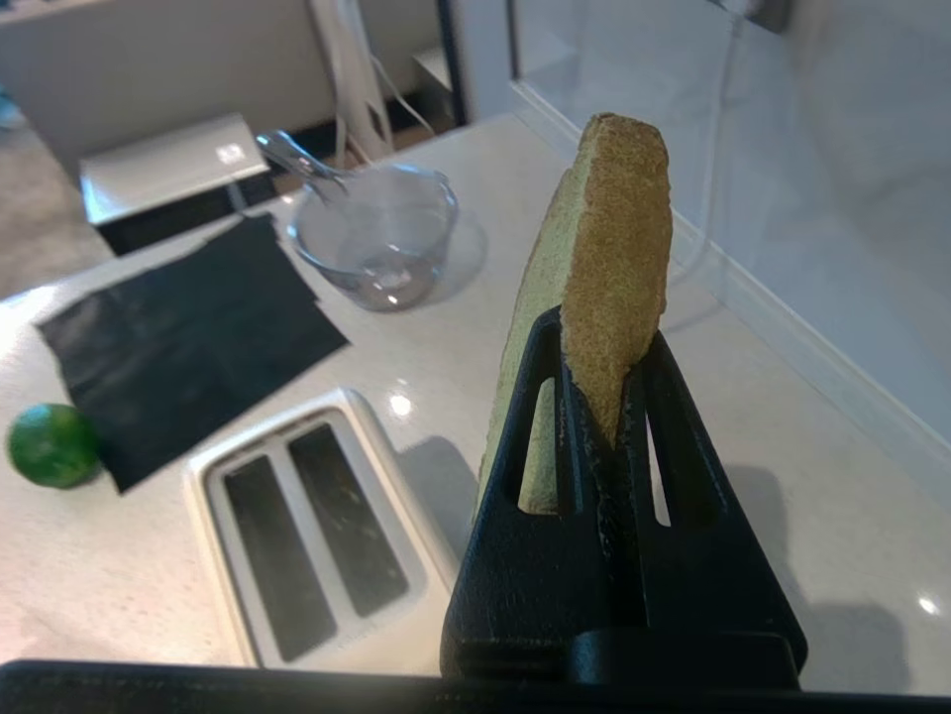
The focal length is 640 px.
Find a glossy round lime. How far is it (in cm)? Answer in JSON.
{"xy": [50, 432], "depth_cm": 56.2}
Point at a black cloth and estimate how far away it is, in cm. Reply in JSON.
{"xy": [177, 345], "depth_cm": 69.3}
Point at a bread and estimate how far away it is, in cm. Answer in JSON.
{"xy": [622, 239], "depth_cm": 10.9}
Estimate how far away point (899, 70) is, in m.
0.417
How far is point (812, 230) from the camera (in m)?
0.545
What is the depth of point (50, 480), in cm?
56.4
